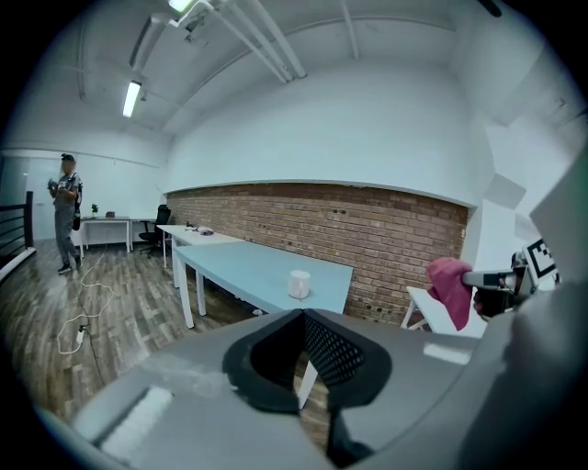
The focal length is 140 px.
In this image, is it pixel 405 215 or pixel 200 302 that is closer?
pixel 405 215

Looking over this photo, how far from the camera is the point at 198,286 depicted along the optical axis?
1085 mm

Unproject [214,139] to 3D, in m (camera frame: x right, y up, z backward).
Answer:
(-1.222, 1.484, -1.623)

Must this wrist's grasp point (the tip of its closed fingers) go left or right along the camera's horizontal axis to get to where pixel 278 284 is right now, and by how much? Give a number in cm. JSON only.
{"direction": "left", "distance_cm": 9.2}

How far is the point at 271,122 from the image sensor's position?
47.41 inches

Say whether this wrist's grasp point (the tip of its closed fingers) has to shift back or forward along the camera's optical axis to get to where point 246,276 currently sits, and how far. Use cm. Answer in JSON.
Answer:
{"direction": "forward", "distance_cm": 54.2}

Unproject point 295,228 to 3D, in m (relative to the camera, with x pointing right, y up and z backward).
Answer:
(-0.012, 0.096, -1.289)

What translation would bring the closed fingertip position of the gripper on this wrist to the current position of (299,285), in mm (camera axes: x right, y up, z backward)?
(4, -128, -402)

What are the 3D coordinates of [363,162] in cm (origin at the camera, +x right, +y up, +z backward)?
(49.4, 56.2, -89.7)

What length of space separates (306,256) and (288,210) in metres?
0.466

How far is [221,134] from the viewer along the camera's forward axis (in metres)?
1.551

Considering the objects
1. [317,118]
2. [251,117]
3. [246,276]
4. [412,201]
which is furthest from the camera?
[251,117]

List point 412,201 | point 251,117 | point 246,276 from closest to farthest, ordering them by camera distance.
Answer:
1. point 246,276
2. point 412,201
3. point 251,117

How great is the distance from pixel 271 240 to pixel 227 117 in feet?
6.326

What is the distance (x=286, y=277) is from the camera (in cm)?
71.9

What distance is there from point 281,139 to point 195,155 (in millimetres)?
1816

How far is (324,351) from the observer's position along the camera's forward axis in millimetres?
77

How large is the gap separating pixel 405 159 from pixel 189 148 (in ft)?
10.808

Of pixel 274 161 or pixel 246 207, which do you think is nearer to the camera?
pixel 274 161

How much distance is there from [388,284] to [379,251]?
0.275m

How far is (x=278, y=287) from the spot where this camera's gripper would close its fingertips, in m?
0.521

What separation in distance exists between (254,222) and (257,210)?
0.135 meters

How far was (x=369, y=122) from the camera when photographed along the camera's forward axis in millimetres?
837

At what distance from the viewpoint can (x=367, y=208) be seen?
1.022 m

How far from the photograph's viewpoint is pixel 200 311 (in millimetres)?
1119

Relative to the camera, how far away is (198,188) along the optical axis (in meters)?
2.003

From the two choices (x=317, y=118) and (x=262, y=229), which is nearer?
(x=317, y=118)
